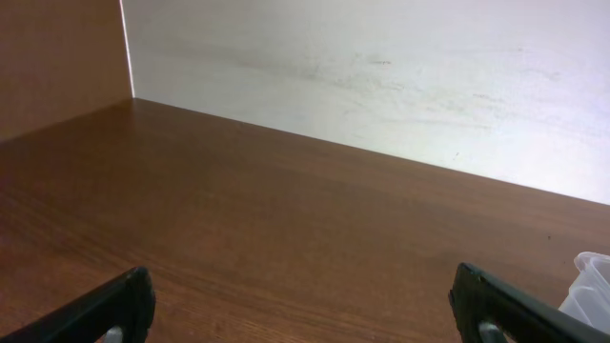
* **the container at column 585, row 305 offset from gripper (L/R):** 218 millimetres right
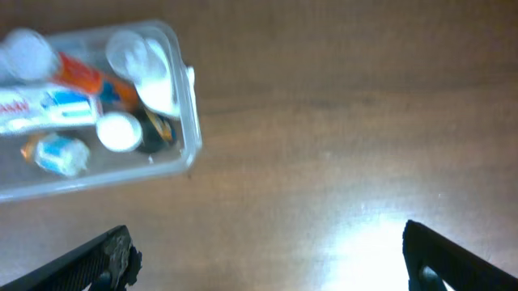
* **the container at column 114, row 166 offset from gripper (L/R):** 181 millimetres left
